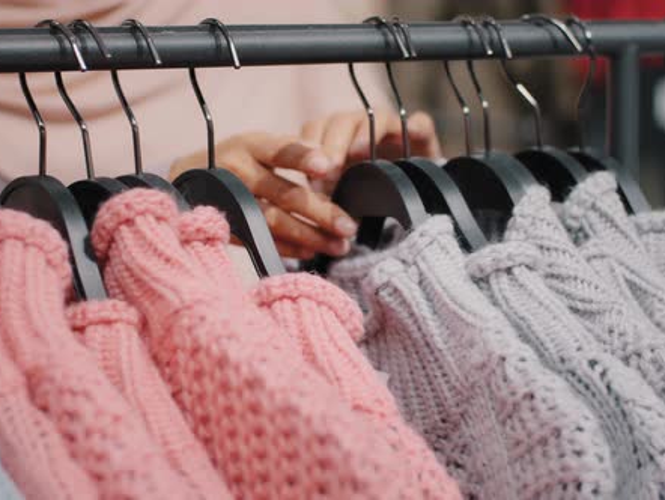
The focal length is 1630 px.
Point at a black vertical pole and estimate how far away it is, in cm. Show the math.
Location: (625, 107)
Edges: (623, 47), (634, 176)
Apparent span = √((634 - 623)² + (176 - 47)²) = 129 px
Actual span ≈ 10.8 cm
Depth = focal length × actual span / apparent span = 1630 × 10.8 / 129 = 136.5 cm
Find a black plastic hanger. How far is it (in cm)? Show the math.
Location: (56, 207)
Edges: (20, 74), (83, 297)
Apparent span = √((83 - 20)² + (297 - 74)²) = 232 px
Actual span ≈ 14.4 cm
Depth = focal length × actual span / apparent span = 1630 × 14.4 / 232 = 101.2 cm
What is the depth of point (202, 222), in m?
0.990
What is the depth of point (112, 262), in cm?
99.2
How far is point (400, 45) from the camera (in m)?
1.135
